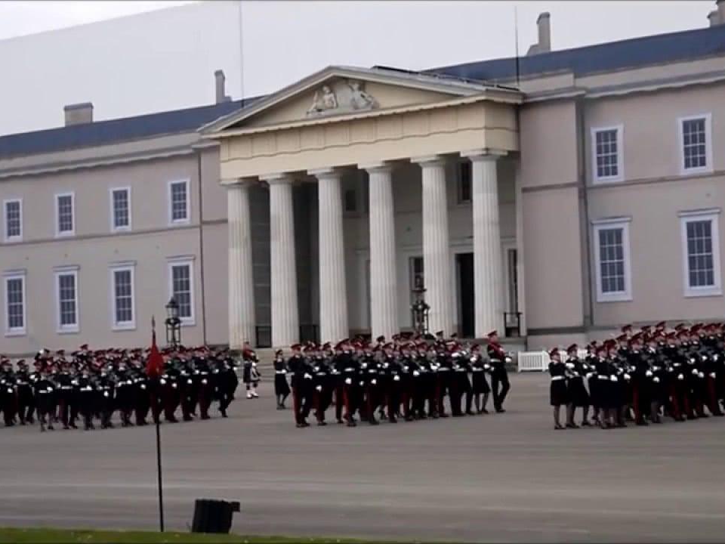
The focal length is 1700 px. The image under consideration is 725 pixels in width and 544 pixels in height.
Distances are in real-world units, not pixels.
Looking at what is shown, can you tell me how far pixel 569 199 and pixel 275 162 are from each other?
34.7 feet

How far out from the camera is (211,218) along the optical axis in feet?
192

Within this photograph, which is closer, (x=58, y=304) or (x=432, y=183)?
(x=58, y=304)

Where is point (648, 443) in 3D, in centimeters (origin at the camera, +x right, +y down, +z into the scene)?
(395, 236, 2338)

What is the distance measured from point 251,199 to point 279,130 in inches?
144

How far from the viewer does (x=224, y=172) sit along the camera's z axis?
5708 centimetres

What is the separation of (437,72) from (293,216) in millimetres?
8361

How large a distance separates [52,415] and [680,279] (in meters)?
21.2

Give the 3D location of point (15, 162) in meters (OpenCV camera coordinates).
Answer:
(-6.03, -1.90, 29.61)

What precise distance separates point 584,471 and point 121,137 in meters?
33.4

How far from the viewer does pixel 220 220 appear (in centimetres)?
5846

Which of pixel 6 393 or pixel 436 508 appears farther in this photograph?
pixel 6 393

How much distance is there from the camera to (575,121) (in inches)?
1942

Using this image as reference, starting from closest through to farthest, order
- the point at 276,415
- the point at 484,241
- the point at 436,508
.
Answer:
the point at 436,508
the point at 276,415
the point at 484,241

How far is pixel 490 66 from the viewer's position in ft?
172

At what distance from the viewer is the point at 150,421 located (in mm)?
35316

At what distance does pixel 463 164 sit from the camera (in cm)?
5454

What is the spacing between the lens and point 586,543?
532 inches

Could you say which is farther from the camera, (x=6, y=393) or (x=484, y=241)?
(x=484, y=241)

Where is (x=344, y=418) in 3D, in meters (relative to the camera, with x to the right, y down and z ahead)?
(-0.33, 2.73, 31.72)

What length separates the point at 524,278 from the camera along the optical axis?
5076 cm

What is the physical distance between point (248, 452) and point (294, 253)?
3067cm

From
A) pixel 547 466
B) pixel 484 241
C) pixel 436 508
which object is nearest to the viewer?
pixel 436 508
